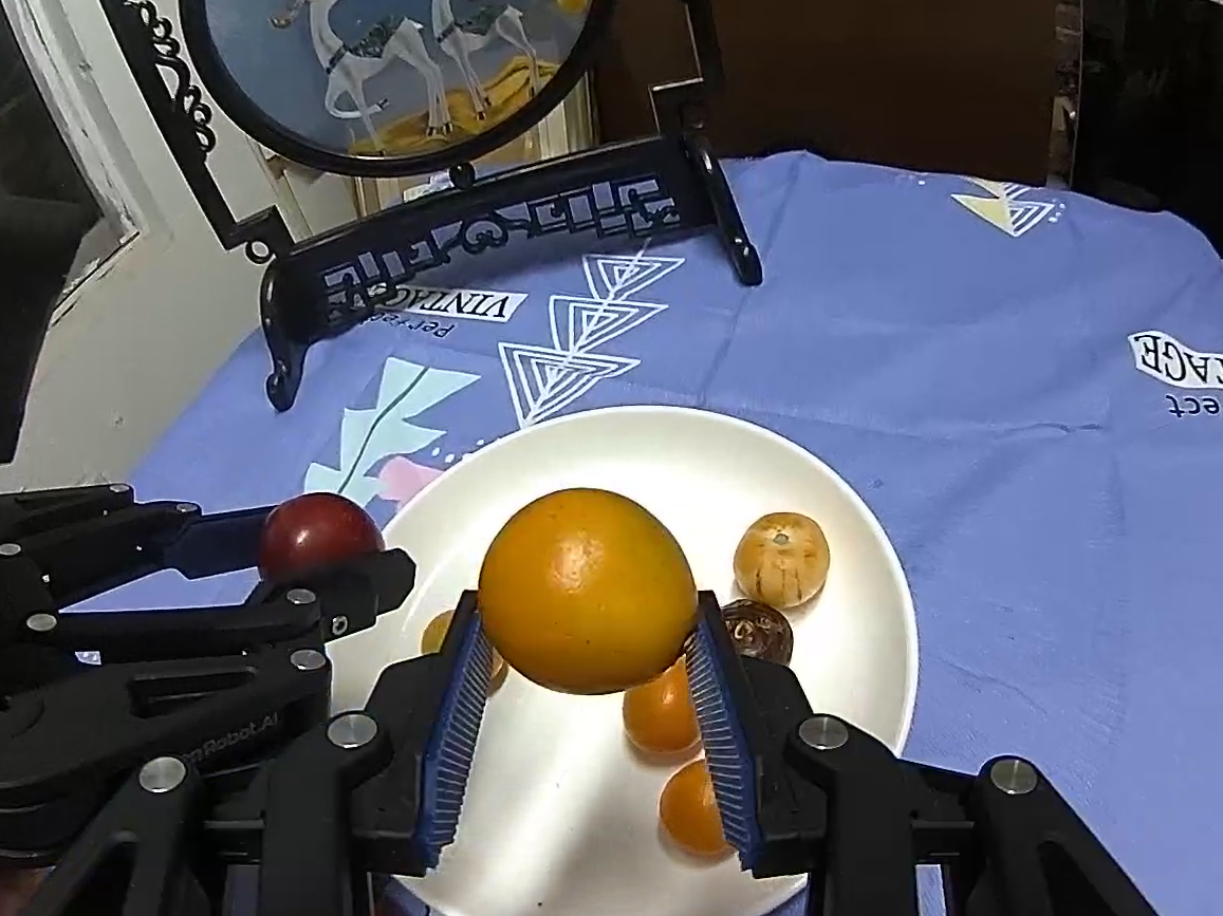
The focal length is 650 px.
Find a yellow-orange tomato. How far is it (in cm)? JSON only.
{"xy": [589, 595], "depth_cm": 10.0}
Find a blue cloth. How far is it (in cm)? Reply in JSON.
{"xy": [1106, 515], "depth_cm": 25.3}
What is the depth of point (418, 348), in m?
0.48
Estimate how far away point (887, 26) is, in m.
0.81
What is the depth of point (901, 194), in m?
0.48
